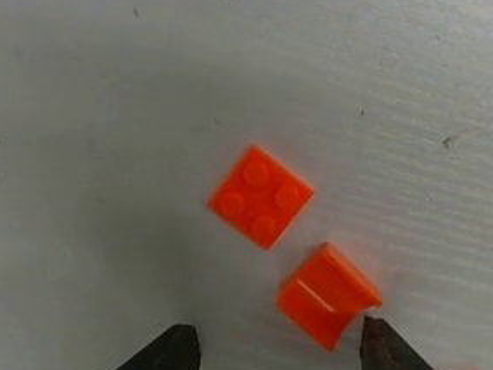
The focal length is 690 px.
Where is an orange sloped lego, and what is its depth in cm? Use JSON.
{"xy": [331, 294], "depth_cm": 14.7}
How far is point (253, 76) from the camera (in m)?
0.14
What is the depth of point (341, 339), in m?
0.15
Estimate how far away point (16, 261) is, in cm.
14.8
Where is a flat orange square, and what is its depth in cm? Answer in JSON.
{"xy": [262, 196], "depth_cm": 14.2}
